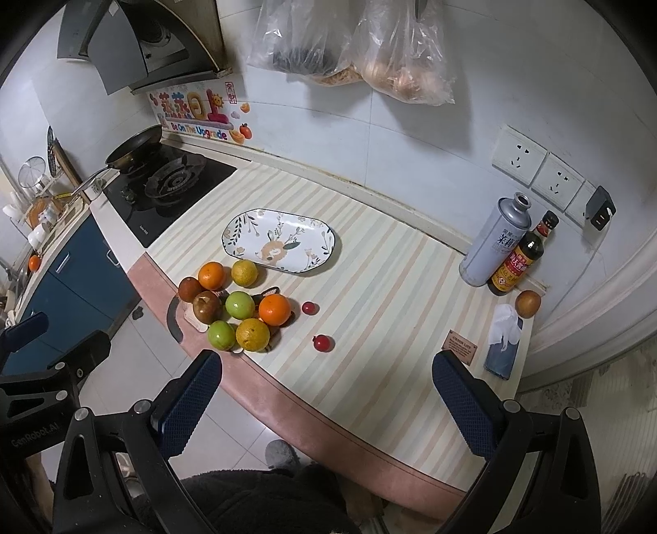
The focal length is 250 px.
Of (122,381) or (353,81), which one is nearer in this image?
(353,81)

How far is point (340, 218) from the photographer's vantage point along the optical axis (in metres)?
0.64

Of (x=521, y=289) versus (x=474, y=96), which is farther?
(x=521, y=289)

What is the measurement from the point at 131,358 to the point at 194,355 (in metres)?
1.26

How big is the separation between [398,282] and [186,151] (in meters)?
1.03

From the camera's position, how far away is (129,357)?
1.21 metres

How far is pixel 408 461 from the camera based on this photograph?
35.4cm

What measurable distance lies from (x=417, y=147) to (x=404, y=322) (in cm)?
36.5

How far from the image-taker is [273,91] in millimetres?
524

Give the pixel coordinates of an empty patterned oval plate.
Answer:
[281,240]

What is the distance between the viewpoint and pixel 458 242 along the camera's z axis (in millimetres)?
560

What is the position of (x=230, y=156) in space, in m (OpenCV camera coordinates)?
(-0.363, -0.464, 0.829)

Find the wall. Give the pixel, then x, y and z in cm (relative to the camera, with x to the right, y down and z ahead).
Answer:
(363, 111), at (7.8, -36.0, 45.8)

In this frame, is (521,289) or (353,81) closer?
(353,81)

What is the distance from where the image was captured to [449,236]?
22.35 inches

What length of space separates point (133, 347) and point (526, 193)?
1948 millimetres

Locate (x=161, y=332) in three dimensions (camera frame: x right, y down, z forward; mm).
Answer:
(-1015, 324, 1301)

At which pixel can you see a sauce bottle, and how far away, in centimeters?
(521, 256), 40.0 centimeters

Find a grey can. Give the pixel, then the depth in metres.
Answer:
(494,242), 0.408 metres

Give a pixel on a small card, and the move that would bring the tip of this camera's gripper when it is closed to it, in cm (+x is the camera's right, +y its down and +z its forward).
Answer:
[461, 345], offset (27.7, 10.0, 33.2)

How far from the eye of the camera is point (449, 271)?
21.73 inches

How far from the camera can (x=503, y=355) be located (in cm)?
42.8

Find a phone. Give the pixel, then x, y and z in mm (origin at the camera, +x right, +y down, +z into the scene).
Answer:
[501,361], at (367, 171, 422)
